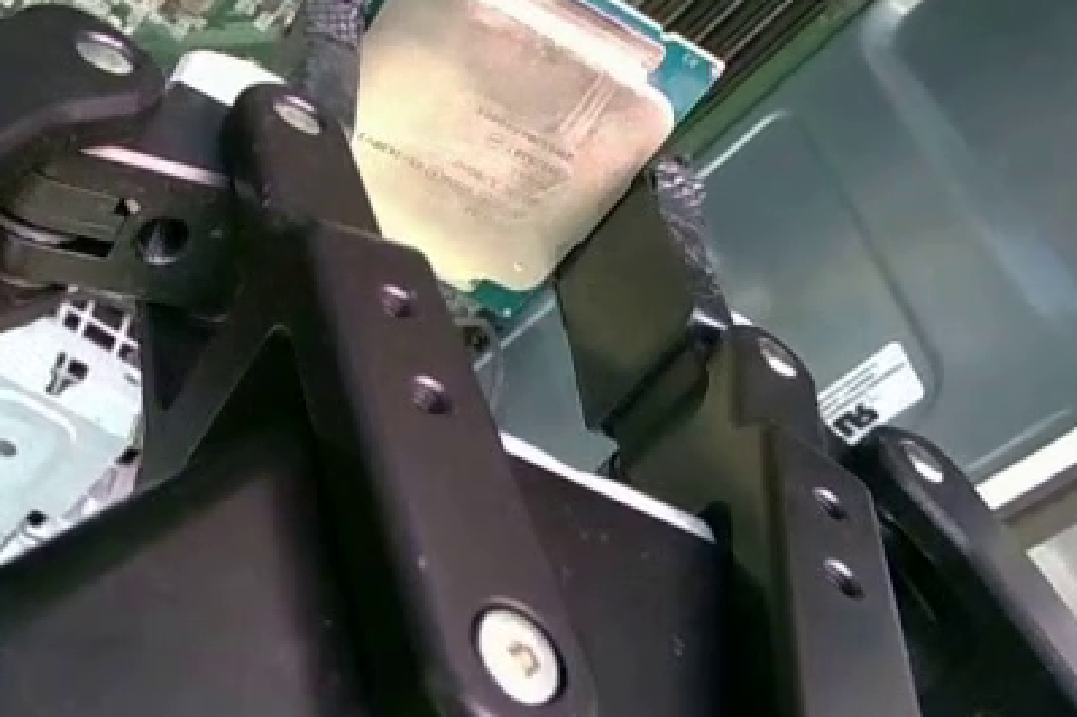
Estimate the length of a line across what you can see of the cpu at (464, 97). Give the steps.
Real size: about 4.2 cm
Opposite edges: (363, 34), (620, 194)
Apparent size = sqrt((620 - 363)^2 + (194 - 34)^2) = 303 px
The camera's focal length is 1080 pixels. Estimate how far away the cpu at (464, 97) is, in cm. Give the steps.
Distance = focal length * real size / apparent size = 1080 * 4.2 / 303 = 15.0 cm
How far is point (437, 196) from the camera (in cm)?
15.2
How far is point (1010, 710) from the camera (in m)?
0.09
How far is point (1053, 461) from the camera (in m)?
0.17
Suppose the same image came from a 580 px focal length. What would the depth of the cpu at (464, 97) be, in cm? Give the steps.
Distance = focal length * real size / apparent size = 580 * 4.2 / 303 = 8.0 cm
